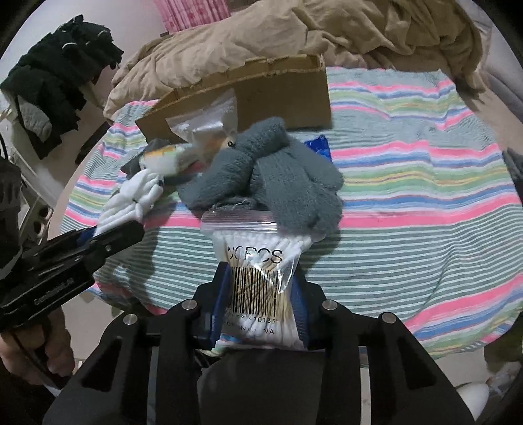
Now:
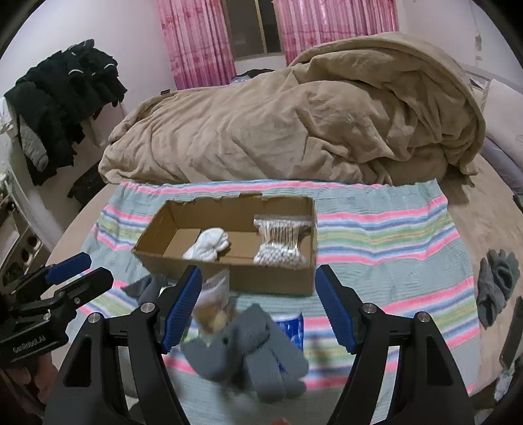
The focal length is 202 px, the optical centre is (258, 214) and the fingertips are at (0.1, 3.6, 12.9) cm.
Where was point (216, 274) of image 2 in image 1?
[221, 96]
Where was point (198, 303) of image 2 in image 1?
[201, 126]
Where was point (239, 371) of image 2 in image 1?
[247, 187]
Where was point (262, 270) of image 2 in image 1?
[271, 82]
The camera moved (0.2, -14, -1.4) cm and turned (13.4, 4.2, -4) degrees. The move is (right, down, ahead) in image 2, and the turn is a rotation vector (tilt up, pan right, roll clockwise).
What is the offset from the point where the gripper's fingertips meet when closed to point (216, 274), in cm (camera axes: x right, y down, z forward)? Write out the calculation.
Match in image 1: (221, 96)
Lens distortion: too large to triangulate
Depth by eye ≈ 20.9 cm
Right of the camera ≈ -4.5 cm
Down from the camera ≈ 6.5 cm
Offset = (right, down, depth) − fingertips = (-4.5, 6.5, 20.9) − (0.1, 3.6, 12.9) = (-4.6, 2.9, 8.0) cm
Is that point where the fingertips would close? no
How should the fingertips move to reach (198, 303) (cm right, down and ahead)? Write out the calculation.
Match in image 1: (201, 126)
Lens distortion: too large to triangulate
Depth by eye ≈ 20.0 cm
Right of the camera ≈ -6.6 cm
Down from the camera ≈ 9.8 cm
Offset = (right, down, depth) − fingertips = (-6.6, 9.8, 20.0) − (0.1, 3.6, 12.9) = (-6.7, 6.2, 7.1) cm
Is that point where the fingertips would close? no
